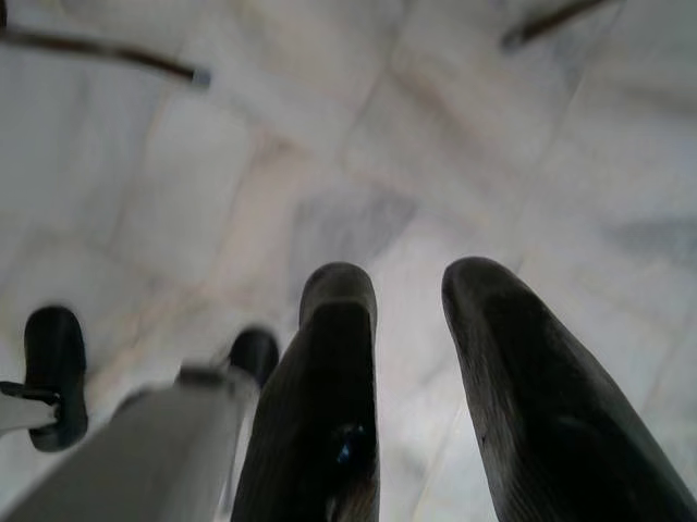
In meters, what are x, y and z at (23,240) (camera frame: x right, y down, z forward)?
(-0.458, -0.021, 0.625)

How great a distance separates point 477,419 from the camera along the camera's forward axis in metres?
0.077

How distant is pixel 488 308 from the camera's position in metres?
0.075

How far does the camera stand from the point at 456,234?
2.169 ft

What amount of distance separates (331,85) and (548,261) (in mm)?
420

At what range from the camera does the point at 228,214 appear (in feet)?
2.112

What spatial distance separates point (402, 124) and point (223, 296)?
1.199ft

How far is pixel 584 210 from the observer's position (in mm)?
675

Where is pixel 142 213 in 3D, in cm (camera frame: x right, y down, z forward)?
(-29.6, -6.0, 63.7)

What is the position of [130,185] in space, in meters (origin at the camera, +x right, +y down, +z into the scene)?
(-0.313, -0.101, 0.637)

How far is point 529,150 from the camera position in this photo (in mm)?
673

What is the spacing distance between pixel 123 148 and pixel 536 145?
2.012 ft

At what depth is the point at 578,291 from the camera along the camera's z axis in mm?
668

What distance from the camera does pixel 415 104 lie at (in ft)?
2.180

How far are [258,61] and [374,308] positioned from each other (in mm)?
648

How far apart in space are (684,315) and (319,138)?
621 millimetres

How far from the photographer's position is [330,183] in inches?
25.74
